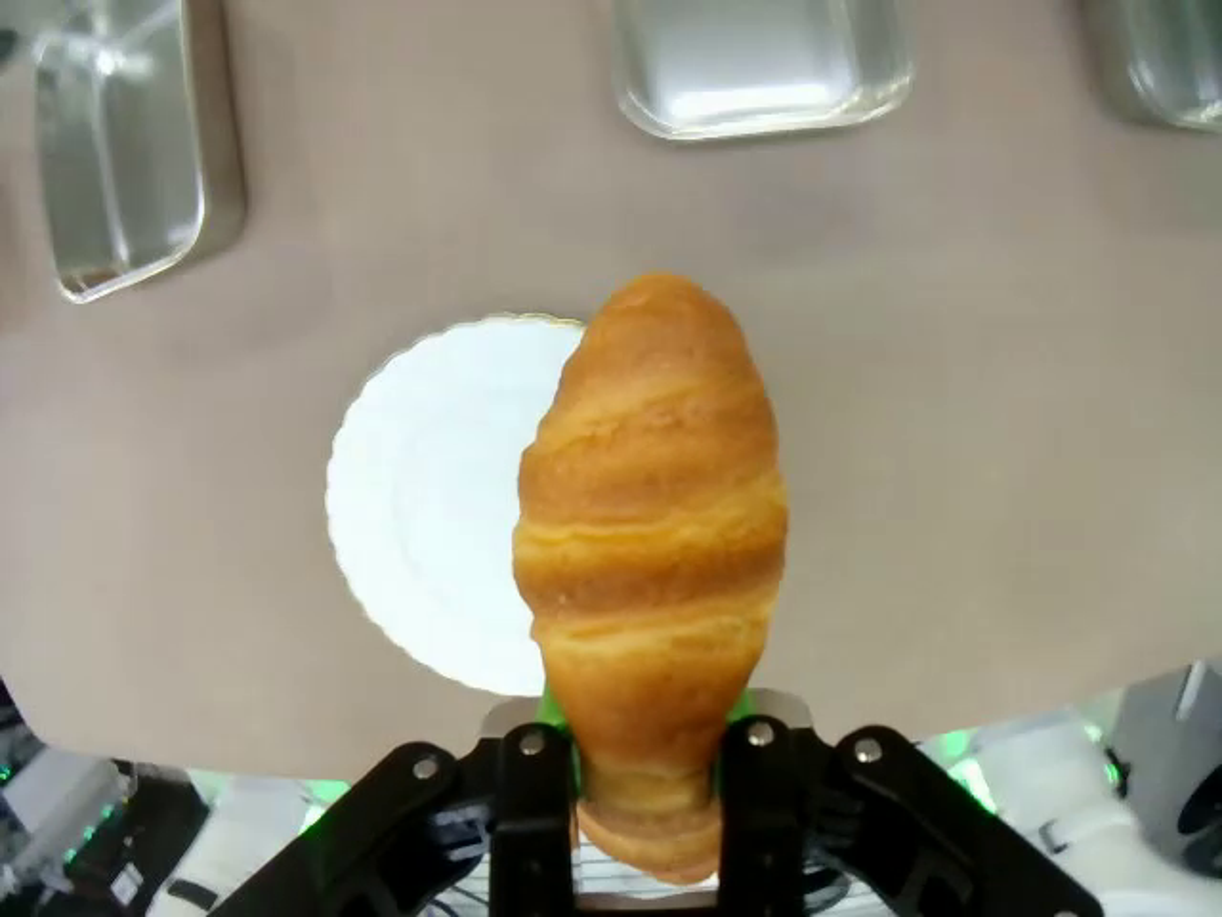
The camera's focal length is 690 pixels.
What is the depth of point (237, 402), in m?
0.370
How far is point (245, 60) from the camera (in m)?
0.303
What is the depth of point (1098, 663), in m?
0.389
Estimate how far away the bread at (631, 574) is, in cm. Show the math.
True size: about 4.8 cm
Opposite edges: (513, 564), (778, 588)
Apparent size = sqrt((778 - 513)^2 + (588 - 564)^2) = 266 px
Depth = focal length * true size / apparent size = 690 * 4.8 / 266 = 12.5 cm
